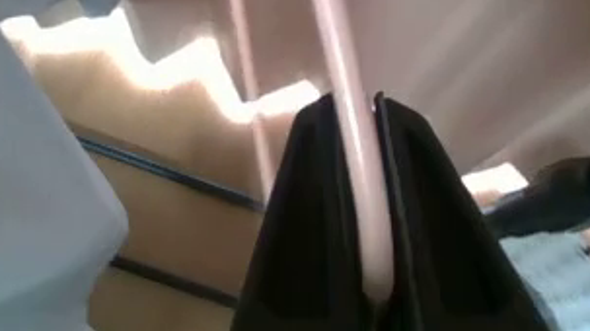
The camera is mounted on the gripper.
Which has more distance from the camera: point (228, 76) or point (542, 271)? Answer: Point (228, 76).
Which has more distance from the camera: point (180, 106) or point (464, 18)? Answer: Point (180, 106).
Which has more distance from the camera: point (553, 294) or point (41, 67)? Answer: Point (41, 67).
